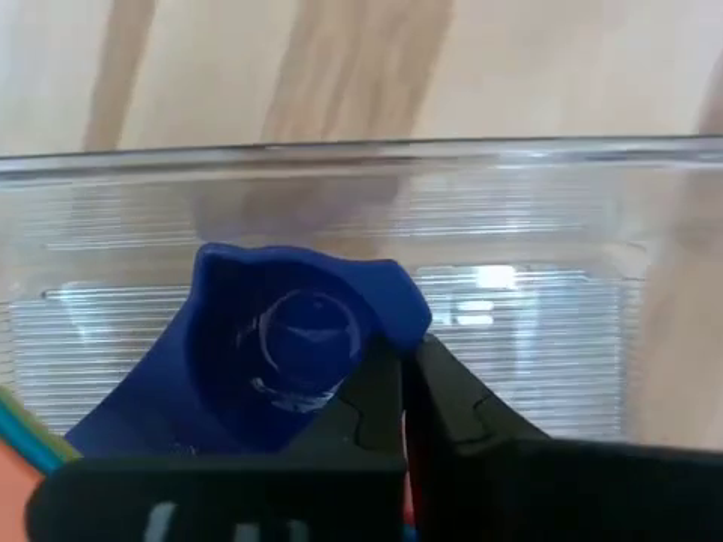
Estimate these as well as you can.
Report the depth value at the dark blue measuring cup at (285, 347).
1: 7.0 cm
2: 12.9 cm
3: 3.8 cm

2

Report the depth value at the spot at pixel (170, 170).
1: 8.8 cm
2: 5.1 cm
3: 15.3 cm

3

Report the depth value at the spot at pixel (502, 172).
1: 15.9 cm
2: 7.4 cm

1

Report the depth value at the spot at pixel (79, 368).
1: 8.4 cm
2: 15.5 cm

2

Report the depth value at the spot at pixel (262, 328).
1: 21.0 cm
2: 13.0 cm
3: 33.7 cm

2

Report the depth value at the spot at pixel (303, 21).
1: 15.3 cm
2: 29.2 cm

1

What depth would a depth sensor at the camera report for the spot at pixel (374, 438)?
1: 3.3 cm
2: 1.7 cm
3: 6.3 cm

3

